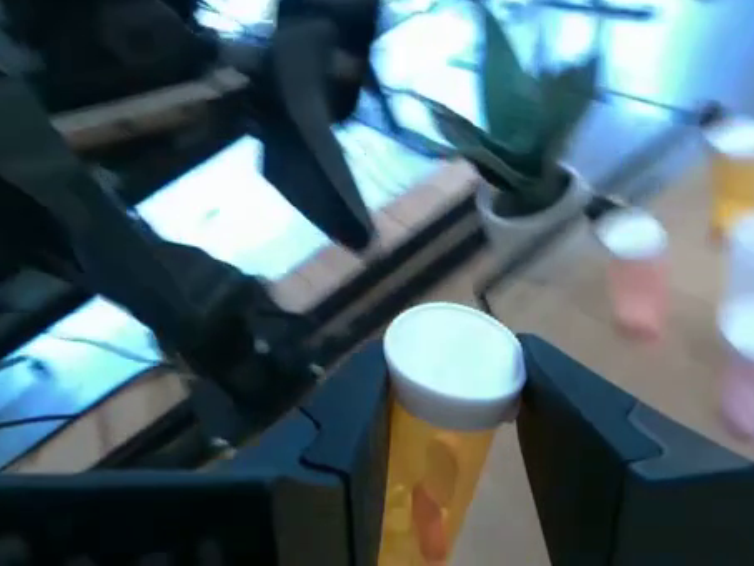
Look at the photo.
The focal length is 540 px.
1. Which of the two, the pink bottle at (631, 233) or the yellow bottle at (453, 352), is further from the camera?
The pink bottle.
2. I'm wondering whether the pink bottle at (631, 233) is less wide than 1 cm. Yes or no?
No.
